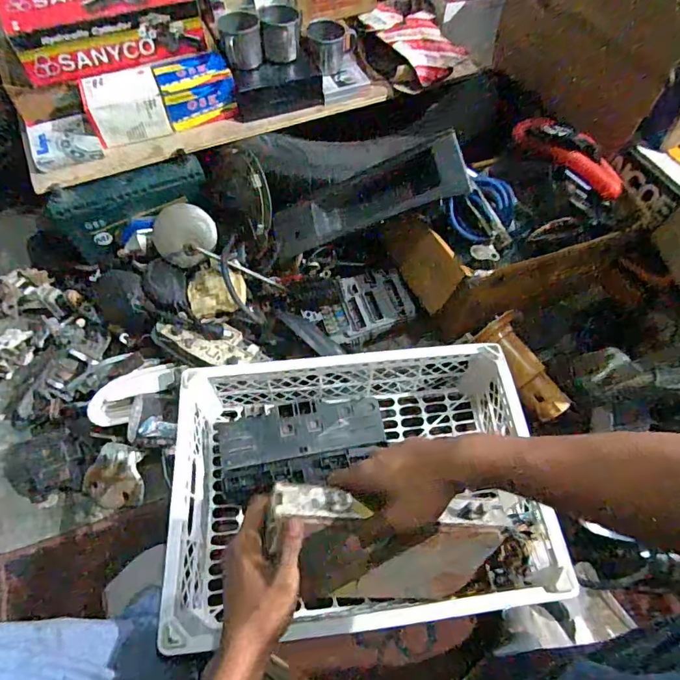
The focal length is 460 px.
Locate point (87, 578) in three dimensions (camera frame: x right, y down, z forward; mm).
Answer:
(-353, 334, 646)

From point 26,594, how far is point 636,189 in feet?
3.54

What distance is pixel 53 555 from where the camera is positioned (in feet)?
2.13

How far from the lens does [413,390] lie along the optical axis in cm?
74.0

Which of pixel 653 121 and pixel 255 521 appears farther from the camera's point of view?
pixel 653 121

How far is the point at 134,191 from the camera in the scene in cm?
72.6

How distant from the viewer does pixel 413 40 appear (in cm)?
79.1

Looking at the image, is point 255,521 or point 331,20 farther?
point 331,20

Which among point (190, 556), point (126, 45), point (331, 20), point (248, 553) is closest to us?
point (248, 553)

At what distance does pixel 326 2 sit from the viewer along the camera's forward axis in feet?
2.56

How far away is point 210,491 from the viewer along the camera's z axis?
0.64 metres

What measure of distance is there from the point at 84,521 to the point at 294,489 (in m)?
0.42

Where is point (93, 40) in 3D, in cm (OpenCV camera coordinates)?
(-35.0, -42.5, 65.7)

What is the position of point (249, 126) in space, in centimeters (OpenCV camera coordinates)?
(-14.9, -35.0, 75.8)

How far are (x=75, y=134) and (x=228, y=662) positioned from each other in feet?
2.45

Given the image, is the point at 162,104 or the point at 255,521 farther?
the point at 162,104

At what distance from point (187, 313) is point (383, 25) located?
61.3cm

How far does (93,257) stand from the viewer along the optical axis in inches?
30.23

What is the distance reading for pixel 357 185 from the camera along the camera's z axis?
2.358 feet

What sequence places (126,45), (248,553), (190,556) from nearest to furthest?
1. (248,553)
2. (190,556)
3. (126,45)

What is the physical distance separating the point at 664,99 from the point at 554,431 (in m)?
0.50

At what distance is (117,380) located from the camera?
0.68 m

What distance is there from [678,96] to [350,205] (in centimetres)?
48.3
